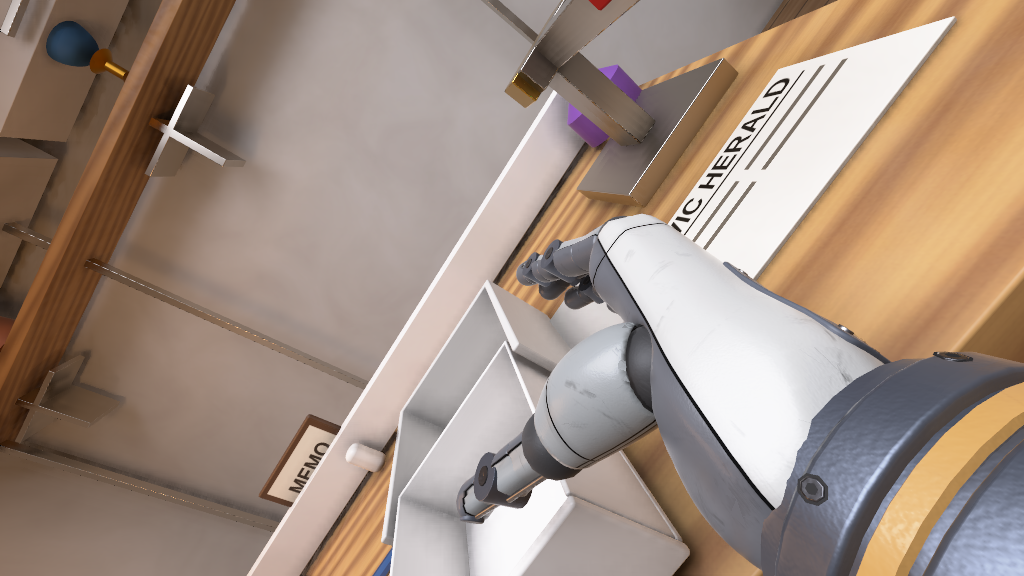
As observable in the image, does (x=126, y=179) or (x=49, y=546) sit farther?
(x=49, y=546)

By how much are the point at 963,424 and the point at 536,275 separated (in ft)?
0.520

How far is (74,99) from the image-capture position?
4.401 ft

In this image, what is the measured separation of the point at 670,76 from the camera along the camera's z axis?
535 millimetres

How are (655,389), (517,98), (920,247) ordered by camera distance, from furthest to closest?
1. (517,98)
2. (920,247)
3. (655,389)

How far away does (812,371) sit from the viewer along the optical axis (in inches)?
2.59

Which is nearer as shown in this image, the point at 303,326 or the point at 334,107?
the point at 334,107

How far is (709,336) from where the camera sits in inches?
3.08

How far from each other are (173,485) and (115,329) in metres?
0.860

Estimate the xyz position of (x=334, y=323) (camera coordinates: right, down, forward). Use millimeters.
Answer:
(-867, 173, 1880)

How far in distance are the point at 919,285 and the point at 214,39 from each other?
1.995 meters

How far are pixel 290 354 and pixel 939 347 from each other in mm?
1919

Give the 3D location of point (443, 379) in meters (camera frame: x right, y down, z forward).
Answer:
(-0.083, 0.111, 0.467)

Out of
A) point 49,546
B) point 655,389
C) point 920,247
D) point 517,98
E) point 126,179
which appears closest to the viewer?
point 655,389

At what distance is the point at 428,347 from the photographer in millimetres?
738

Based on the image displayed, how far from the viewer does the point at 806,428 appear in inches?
2.41

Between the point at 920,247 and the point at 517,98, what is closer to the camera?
the point at 920,247

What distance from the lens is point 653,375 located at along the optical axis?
0.087 meters

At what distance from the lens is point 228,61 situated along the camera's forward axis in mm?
1512

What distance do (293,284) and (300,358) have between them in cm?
35.3

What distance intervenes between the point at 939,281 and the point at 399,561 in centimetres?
35.9

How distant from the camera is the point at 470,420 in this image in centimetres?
33.1

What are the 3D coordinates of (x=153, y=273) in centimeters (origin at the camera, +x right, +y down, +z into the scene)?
(-155.7, -6.3, 167.2)
